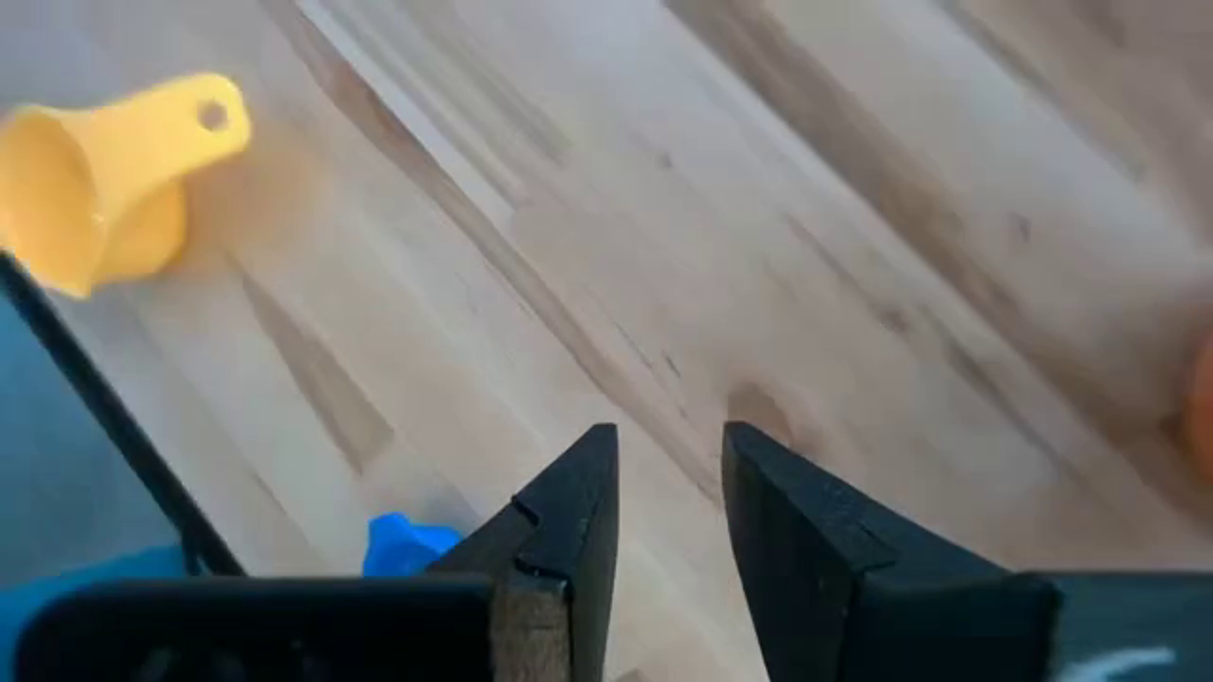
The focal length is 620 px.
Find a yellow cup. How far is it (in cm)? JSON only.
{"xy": [95, 161], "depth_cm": 22.7}
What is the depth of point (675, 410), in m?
0.199
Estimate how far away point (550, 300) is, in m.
0.209
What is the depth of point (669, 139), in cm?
18.4
